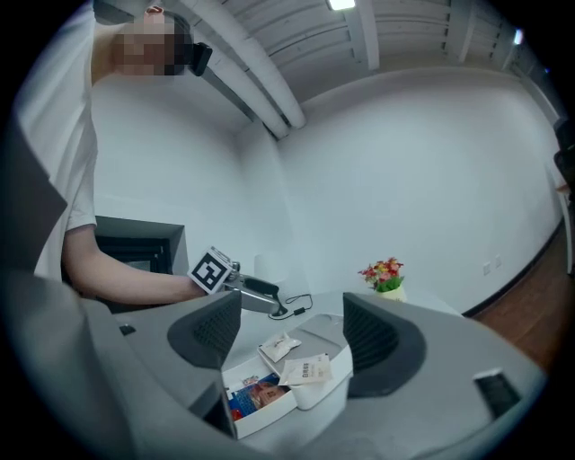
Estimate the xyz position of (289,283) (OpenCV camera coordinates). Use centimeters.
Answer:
(0.4, 41.8, 98.3)

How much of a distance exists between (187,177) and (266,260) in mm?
755

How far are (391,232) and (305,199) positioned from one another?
72.6 cm

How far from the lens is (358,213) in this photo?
3.117 feet

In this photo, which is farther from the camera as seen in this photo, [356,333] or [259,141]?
[259,141]

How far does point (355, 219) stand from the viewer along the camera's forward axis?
3.134 ft

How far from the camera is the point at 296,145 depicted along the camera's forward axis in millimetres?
1272

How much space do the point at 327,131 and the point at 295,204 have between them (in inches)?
31.81

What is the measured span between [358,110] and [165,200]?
68.47 inches

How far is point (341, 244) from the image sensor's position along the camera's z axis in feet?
3.167

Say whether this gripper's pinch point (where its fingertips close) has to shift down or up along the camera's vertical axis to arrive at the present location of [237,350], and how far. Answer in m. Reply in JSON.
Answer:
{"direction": "down", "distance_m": 0.430}

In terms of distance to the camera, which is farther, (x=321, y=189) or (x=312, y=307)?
(x=321, y=189)

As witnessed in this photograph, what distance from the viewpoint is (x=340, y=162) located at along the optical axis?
1059 mm

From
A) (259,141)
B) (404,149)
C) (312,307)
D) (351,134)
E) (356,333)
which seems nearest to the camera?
(356,333)

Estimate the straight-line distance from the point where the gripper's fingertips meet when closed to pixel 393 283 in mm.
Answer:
527

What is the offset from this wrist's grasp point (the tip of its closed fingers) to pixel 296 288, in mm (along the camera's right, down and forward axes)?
(57, 397, 848)

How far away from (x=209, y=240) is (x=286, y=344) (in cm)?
72.8

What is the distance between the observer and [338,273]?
0.932m

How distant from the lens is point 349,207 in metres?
0.986

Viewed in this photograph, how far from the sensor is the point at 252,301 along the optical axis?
0.749 feet

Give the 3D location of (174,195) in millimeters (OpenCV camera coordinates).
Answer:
(-667, -191, 641)

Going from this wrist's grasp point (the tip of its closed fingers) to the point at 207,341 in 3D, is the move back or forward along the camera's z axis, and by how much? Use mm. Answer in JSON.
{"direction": "back", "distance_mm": 57}

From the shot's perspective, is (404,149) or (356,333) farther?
(404,149)

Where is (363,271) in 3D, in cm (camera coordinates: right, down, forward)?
(31.3, 18.4, 51.7)

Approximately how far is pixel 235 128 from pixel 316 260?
5.541 ft

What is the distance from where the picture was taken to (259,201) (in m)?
1.200

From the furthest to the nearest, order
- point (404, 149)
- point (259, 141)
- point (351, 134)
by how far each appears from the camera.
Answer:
1. point (259, 141)
2. point (351, 134)
3. point (404, 149)
